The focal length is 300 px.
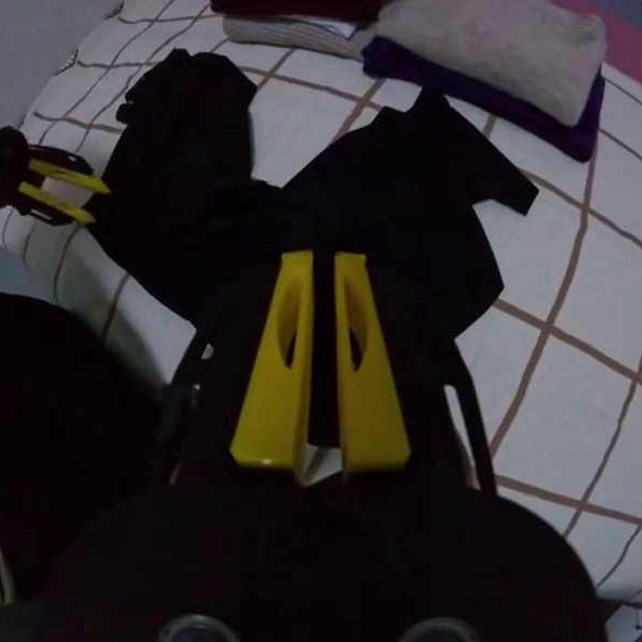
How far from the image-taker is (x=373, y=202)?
0.348 metres

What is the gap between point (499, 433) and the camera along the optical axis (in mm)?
308

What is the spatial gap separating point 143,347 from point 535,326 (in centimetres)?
52.3

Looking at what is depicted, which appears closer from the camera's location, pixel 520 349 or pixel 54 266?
pixel 520 349

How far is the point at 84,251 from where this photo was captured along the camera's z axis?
44.0cm

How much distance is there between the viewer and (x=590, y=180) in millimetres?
314

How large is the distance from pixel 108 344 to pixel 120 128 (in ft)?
1.383

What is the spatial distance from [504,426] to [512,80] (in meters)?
0.440

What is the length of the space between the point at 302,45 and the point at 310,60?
1.51 inches

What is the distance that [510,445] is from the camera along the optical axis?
30.4 centimetres

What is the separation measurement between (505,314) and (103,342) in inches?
22.84

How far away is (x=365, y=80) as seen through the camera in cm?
37.9

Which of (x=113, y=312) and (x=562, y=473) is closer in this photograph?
(x=562, y=473)

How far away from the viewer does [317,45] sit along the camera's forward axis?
14.97 inches

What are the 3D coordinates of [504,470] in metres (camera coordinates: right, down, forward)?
(0.215, 0.182, 0.301)

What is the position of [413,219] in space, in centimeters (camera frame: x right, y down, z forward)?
(11.0, -11.9, 34.0)

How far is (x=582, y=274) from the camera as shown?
0.306 meters

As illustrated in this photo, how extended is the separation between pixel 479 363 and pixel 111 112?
0.819m

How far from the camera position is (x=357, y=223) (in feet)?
1.138

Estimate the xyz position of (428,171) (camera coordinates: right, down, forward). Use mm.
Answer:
(136, -187, 340)
